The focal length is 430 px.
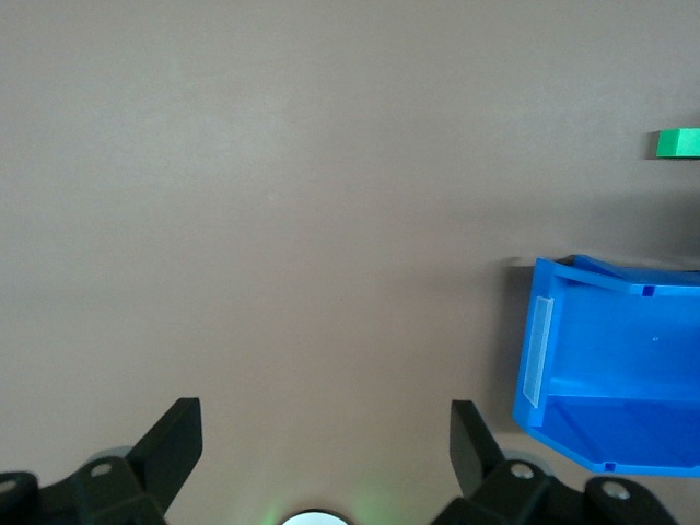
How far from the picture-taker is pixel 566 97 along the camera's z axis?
54.5 centimetres

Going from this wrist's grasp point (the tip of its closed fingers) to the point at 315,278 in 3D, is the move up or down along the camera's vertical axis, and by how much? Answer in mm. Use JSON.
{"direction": "up", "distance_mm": 46}

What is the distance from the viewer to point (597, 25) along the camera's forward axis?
0.53m

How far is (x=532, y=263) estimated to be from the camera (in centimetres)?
59.5

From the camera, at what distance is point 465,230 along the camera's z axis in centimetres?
58.7

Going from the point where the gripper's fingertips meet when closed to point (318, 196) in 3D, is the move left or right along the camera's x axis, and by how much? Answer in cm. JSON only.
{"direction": "left", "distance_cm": 3.7}

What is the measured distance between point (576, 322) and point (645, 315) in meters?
0.10

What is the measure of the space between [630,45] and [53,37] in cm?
73.8

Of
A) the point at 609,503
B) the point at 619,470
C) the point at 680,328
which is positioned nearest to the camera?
the point at 609,503

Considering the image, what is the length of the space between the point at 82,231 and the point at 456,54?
1.863 feet

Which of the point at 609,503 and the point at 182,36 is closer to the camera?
the point at 609,503

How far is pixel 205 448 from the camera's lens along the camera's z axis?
674mm

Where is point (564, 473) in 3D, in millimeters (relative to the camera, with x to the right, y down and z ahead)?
(337, 328, 669)

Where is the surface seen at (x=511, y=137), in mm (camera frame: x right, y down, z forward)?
(209, -172, 558)

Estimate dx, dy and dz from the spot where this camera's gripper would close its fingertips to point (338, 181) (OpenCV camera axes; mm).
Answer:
(-10, -179, 413)

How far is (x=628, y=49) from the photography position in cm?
53.0

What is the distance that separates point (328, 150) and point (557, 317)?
0.37m

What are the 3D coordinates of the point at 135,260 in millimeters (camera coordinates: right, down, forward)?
(-316, -9, 610)

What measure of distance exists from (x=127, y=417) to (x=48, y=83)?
1.629 feet

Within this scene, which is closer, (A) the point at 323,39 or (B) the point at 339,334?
(A) the point at 323,39

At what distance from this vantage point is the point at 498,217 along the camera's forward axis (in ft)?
1.91

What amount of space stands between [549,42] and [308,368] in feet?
1.80

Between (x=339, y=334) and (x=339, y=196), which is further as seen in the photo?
(x=339, y=334)

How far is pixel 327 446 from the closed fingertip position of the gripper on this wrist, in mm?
551

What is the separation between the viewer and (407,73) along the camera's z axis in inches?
21.41

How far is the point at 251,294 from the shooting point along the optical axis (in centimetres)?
61.6

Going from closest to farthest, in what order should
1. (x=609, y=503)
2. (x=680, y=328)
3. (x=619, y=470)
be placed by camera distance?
(x=609, y=503)
(x=619, y=470)
(x=680, y=328)
